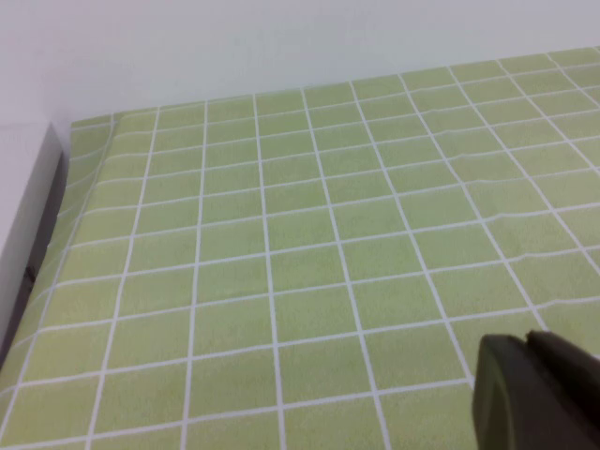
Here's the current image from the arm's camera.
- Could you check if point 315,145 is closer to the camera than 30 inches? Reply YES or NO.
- YES.
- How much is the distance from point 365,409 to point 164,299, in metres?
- 0.160 metres.
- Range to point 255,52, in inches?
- 23.8 inches.
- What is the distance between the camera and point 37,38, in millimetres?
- 575 millimetres.
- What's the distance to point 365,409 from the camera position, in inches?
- 11.9 inches.
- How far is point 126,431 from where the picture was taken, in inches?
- 12.1 inches.
